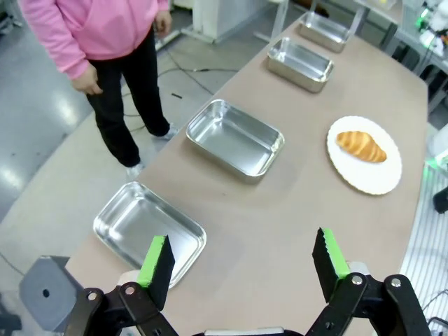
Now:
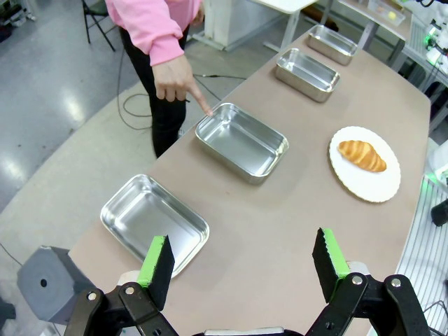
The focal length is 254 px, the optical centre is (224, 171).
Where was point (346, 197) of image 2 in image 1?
[347, 191]
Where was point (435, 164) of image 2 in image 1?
[435, 150]
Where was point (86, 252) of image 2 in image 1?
[82, 264]
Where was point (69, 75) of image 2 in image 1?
[59, 79]
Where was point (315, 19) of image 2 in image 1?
[304, 6]
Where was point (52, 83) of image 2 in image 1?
[42, 88]
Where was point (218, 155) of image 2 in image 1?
[211, 156]
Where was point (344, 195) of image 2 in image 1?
[344, 189]
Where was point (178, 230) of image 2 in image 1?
[175, 236]
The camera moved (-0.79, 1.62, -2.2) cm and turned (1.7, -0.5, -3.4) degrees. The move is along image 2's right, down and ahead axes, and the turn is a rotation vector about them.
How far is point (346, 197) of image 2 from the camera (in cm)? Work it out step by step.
Same point in image 1: (347, 191)
Lens distortion: too large to triangulate
Depth by eye ≈ 54.3 cm
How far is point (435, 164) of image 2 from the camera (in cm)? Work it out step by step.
Same point in image 1: (435, 150)
Lens distortion: too large to triangulate
Depth by eye ≈ 75.6 cm
